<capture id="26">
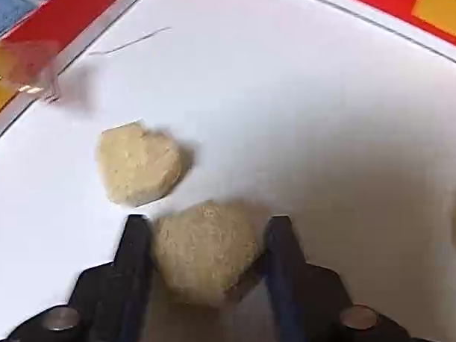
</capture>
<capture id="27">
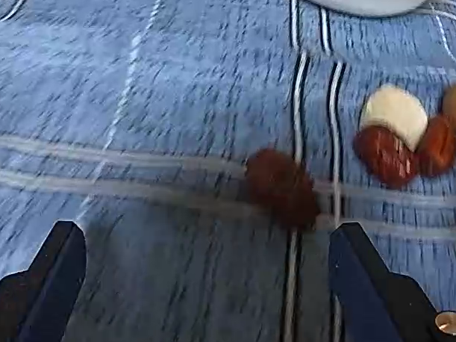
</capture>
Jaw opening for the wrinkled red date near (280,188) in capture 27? 2.1 cm
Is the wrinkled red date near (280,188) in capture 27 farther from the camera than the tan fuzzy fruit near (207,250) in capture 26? yes
